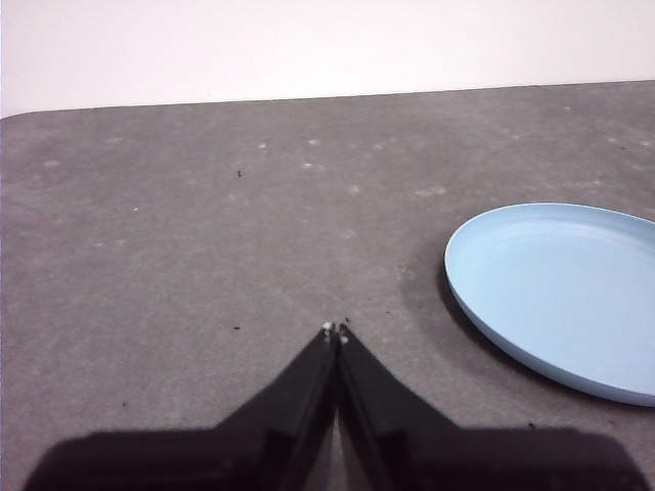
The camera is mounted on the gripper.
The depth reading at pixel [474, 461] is 0.052 meters.
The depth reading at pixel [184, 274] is 0.358 meters.
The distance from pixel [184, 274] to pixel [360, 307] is 0.139 meters.
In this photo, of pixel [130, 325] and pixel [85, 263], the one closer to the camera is pixel [130, 325].
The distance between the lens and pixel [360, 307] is 0.327 meters.
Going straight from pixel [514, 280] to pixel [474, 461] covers 0.316 meters.
